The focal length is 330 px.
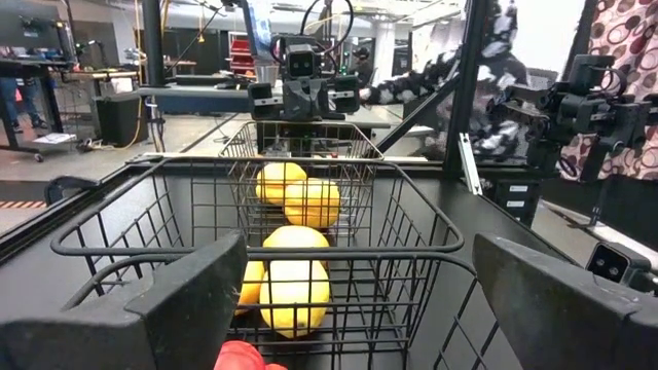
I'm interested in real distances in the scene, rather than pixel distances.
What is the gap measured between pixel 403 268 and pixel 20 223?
54.1 cm

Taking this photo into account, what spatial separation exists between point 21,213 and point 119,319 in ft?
10.550

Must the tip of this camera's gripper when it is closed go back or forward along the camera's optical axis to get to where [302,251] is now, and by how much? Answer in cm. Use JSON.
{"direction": "forward", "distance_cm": 10.4}

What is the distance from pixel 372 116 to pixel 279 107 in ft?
2.399

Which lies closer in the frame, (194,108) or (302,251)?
(302,251)

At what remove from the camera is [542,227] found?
242.7cm

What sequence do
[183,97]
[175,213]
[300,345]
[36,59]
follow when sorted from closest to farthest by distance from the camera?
[300,345]
[175,213]
[183,97]
[36,59]

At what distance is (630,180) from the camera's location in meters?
2.207

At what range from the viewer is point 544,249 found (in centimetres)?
48.5

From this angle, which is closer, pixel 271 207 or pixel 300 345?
pixel 300 345

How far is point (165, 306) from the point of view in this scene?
0.063 metres

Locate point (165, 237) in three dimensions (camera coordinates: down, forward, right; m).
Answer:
(0.071, 0.467, -0.235)

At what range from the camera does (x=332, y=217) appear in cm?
50.3

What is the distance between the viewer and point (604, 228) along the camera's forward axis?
2.433 metres

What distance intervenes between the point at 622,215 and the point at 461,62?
235.9 cm

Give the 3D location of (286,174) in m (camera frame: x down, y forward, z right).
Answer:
(-0.021, 0.515, -0.070)

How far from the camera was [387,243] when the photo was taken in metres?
0.466

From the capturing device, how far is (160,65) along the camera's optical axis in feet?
3.480

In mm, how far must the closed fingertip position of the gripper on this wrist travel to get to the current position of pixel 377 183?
615

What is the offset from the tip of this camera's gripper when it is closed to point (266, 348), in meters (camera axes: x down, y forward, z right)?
(0.125, 0.187, -0.068)

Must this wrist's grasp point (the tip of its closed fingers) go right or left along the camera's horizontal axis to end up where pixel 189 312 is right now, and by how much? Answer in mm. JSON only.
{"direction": "left", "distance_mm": 41}

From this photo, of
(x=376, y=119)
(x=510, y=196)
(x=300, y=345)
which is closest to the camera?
(x=300, y=345)

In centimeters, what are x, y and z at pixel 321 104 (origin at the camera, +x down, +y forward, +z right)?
(-14.3, 57.0, -1.8)

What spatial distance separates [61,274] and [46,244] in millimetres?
96

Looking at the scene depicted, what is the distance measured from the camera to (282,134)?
725 mm

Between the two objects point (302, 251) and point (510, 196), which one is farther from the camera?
point (510, 196)

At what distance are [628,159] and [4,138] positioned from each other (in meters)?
5.858
